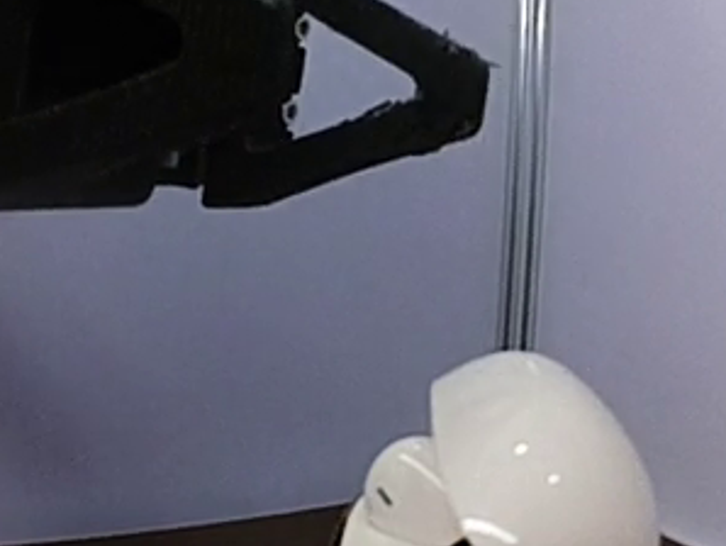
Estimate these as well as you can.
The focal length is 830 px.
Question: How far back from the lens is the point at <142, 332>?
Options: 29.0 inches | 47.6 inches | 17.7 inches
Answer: 29.0 inches

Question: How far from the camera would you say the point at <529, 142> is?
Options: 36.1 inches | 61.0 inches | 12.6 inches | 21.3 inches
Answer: 36.1 inches

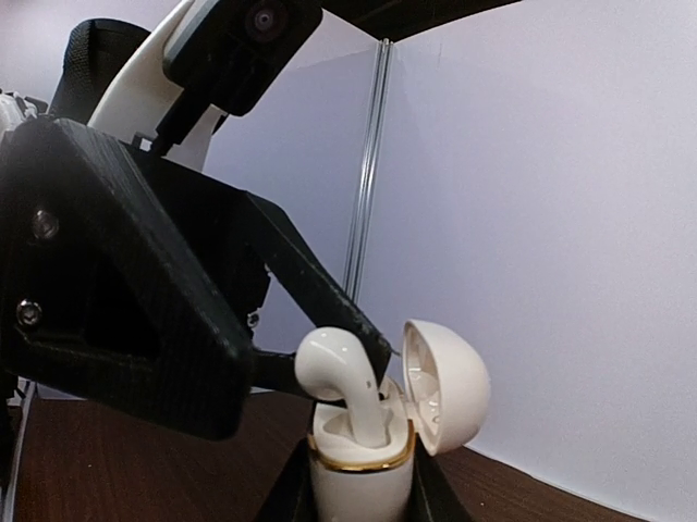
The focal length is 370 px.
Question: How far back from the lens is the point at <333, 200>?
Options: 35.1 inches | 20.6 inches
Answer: 35.1 inches

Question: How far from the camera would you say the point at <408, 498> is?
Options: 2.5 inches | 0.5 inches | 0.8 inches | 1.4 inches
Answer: 2.5 inches

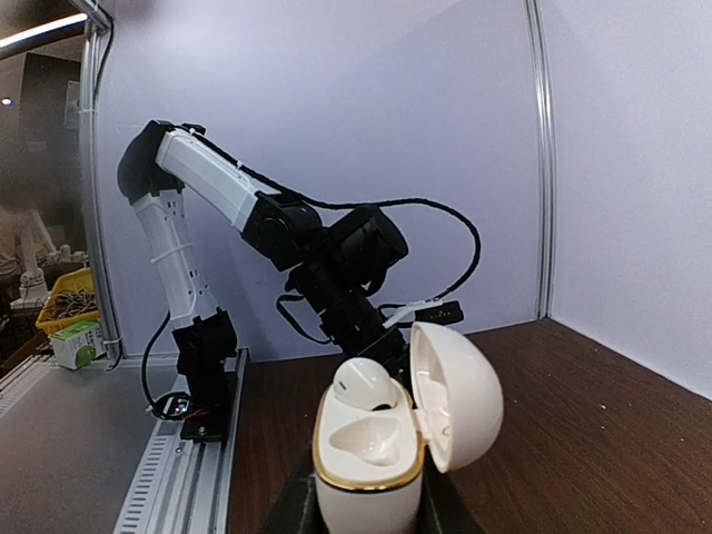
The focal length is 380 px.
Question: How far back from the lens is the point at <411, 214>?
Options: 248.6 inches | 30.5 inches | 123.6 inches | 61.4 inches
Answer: 30.5 inches

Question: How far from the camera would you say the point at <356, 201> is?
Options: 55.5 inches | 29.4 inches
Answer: 29.4 inches

